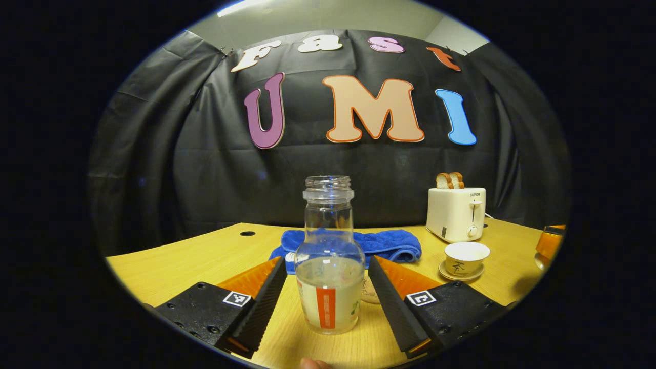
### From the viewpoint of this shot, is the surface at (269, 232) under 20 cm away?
no

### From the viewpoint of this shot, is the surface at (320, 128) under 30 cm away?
no

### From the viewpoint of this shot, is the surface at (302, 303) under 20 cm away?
yes

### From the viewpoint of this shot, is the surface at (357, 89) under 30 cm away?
no

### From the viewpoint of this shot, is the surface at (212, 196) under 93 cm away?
yes

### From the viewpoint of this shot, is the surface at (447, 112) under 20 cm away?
no

